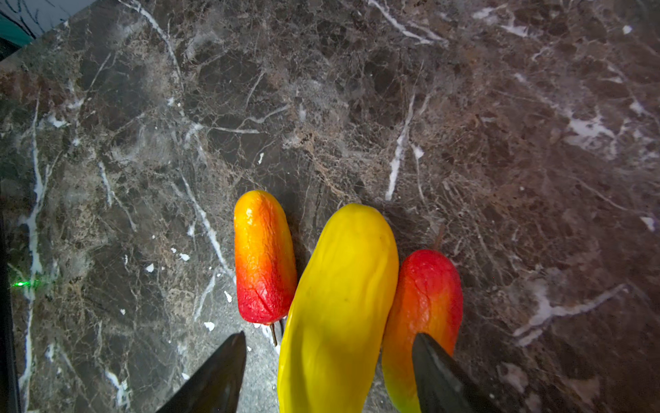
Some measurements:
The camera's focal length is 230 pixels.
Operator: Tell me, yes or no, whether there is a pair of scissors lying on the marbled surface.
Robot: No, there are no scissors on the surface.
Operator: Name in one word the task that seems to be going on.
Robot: Grasping
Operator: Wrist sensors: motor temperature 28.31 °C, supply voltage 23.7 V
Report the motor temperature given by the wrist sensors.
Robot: 28.31 °C
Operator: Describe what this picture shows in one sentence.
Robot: A dark gripper reaches toward a long yellow fruit-like object flanked by two smaller red and yellow ones on a brown marbled surface with white veins.
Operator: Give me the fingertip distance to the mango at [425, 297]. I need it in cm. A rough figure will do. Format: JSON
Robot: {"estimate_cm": 6}
